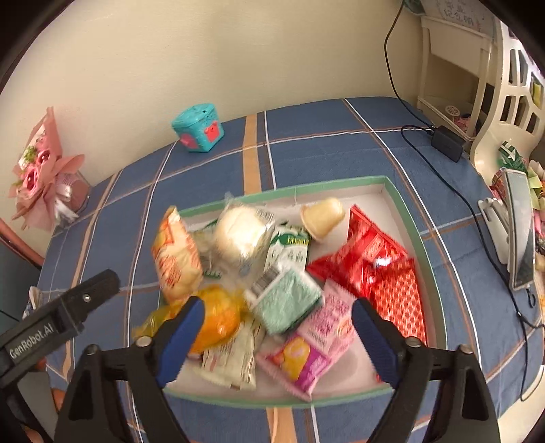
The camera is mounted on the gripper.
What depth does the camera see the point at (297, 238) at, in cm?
21.4 centimetres.
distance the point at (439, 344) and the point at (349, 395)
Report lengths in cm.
9.8 centimetres.
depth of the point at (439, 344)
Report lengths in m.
0.135 metres.
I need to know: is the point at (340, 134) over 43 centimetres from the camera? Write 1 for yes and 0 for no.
0
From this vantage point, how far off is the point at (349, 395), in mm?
138 millimetres.
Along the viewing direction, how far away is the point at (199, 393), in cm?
17.3 centimetres.
